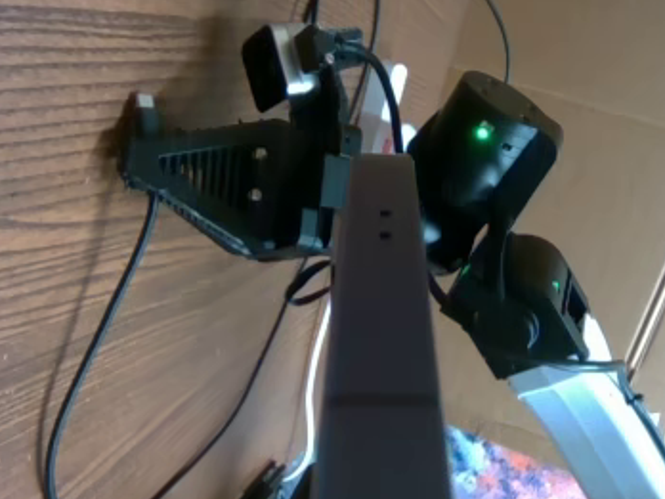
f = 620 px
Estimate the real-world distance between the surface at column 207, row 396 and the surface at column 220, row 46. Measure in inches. 11.1 inches
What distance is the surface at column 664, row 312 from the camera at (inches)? 37.7 inches
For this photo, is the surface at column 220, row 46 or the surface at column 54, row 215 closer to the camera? the surface at column 54, row 215
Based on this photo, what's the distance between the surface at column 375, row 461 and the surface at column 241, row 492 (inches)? 26.4 inches
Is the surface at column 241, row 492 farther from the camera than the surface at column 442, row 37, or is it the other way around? the surface at column 442, row 37
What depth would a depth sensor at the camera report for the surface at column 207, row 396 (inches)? 20.3 inches
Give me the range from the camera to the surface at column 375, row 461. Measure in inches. 2.6 inches
